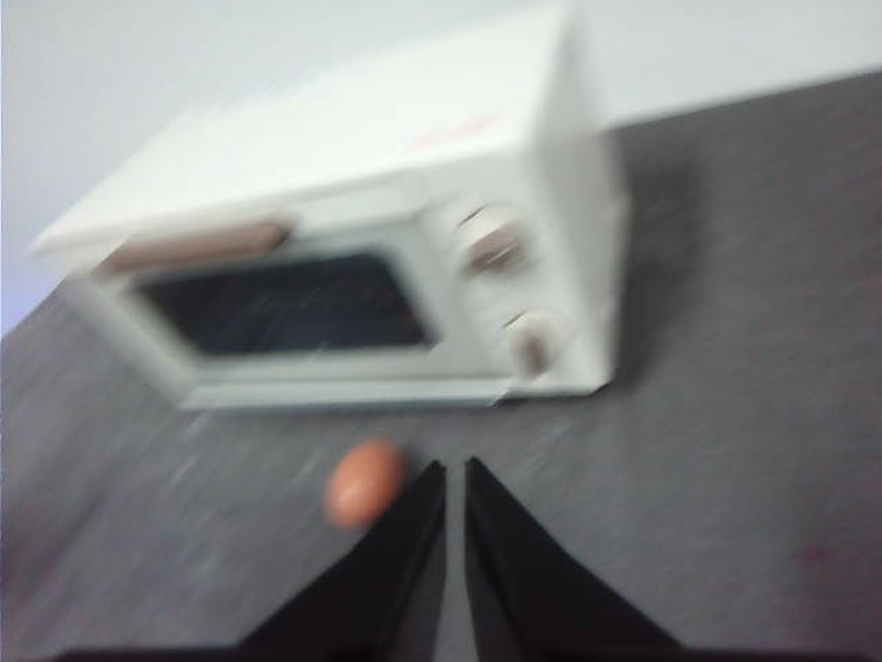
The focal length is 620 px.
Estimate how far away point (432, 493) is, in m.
0.104
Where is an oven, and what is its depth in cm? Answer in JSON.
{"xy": [415, 152], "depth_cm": 31.3}
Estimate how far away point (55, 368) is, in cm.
72.5
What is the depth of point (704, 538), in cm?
32.8
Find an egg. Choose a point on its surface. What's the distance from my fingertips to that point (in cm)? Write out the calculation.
Where the fingertips would meet: pixel (456, 478), depth: about 12.3 cm
Egg: pixel (367, 483), depth: about 38.9 cm
Ahead = object depth - fingertip depth = 38.9 - 12.3 = 26.6 cm
Right of the fingertips: about -5.4 cm
Down from the fingertips: about 6.7 cm
Straight-line distance = sqrt(ahead^2 + right^2 + down^2) = sqrt(26.6^2 + (-5.4)^2 + 6.7^2) = 28.0 cm
